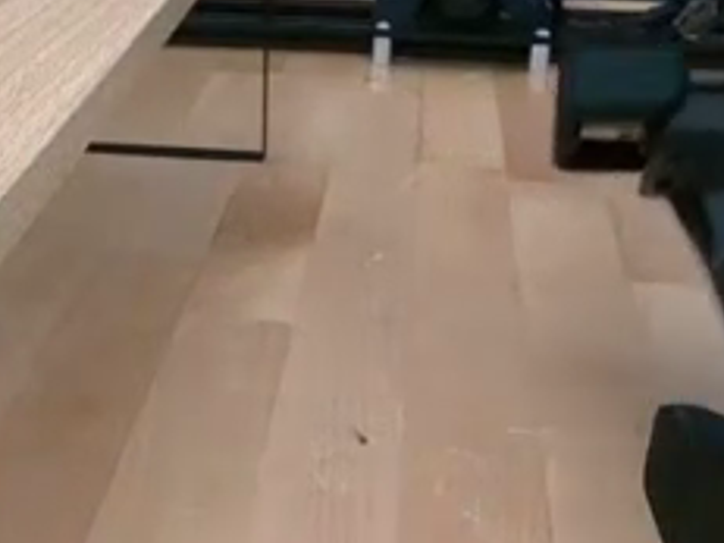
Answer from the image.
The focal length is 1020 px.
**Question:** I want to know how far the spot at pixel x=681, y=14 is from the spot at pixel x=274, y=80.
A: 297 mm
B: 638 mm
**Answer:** A

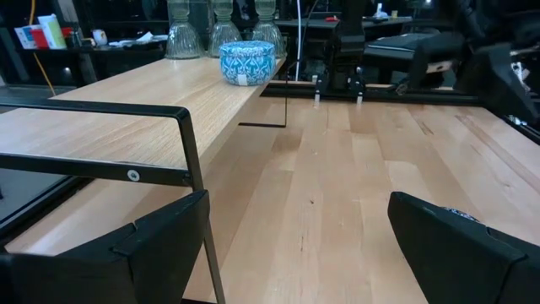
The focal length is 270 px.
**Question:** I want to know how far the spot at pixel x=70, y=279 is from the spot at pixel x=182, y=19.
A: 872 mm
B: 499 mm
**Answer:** B

